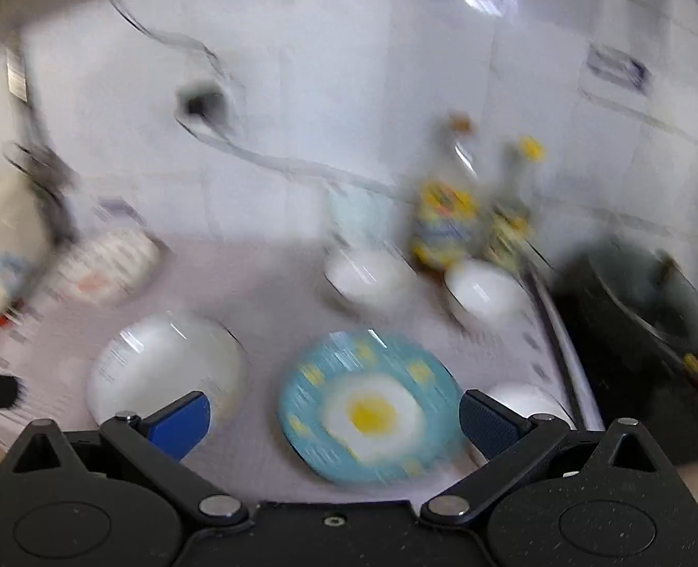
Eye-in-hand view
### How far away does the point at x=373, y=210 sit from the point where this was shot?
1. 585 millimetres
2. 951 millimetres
1

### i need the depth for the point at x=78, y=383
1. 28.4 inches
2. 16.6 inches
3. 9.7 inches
2

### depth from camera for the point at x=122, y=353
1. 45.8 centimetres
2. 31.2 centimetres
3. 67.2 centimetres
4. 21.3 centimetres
1

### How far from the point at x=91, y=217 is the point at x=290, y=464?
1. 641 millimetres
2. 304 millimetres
1

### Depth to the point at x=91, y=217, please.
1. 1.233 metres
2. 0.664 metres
2

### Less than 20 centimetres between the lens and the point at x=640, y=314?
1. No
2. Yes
1

